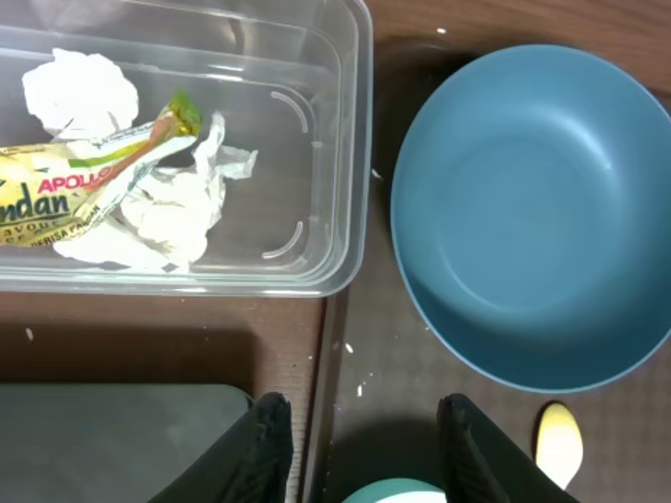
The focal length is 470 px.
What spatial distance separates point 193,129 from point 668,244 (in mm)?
290

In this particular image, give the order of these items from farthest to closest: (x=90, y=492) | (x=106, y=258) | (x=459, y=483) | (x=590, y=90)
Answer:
(x=590, y=90) → (x=90, y=492) → (x=106, y=258) → (x=459, y=483)

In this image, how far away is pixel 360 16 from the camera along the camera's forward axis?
194 millimetres

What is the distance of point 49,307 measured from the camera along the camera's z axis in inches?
10.72

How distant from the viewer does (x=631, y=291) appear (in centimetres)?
29.6

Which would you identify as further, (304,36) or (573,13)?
(573,13)

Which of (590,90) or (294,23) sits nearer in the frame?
(294,23)

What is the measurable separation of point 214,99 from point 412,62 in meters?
0.13

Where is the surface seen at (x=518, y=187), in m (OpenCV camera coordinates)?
(0.125, -0.044, 0.313)

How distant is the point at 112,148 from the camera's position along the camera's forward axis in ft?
0.78

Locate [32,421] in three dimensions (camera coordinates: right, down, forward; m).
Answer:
(-0.165, 0.093, 0.264)

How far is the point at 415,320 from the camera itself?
297 mm

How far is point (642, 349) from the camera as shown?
271 mm

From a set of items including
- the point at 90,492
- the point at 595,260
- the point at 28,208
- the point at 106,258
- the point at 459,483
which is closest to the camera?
the point at 459,483

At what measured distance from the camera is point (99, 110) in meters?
0.25

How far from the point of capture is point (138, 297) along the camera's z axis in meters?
0.28

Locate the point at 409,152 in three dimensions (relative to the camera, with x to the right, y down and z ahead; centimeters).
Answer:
(4.4, -5.7, 27.1)

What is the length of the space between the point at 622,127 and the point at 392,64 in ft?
0.51

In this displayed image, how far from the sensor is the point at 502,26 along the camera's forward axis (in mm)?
319

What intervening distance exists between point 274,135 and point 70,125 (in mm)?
107

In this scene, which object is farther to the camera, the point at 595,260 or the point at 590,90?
the point at 595,260

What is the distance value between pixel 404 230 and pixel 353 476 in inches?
6.04

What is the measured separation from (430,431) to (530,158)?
0.636 feet
